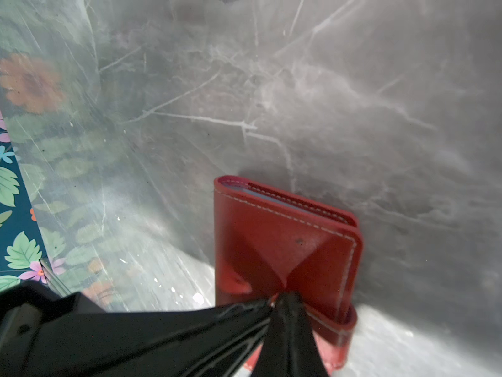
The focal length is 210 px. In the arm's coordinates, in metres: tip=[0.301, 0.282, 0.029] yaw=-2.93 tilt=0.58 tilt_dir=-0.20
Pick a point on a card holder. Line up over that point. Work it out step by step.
Card holder: at (289, 242)
Where the gripper would land: (303, 278)
Gap right in the image ≈ 0.001 m
Gap up in the image ≈ 0.027 m
Image right, in the arm's axes = (cos(yaw), sin(yaw)) = (cos(-2.93), sin(-2.93)) = (-0.978, -0.210)
Image up, in the arm's axes = (-sin(yaw), cos(yaw)) = (0.210, -0.978)
Move = gap right · image right + gap up · image up = 0.001 · (-0.978, -0.210) + 0.027 · (0.210, -0.978) = (0.005, -0.027) m
Goal = tip + move = (0.301, 0.282) + (0.005, -0.027) = (0.306, 0.255) m
Distance to move = √(0.005² + (-0.027)²) = 0.027 m
Lined up before the move (within 0.02 m)? 0.027 ≥ 0.02, so no
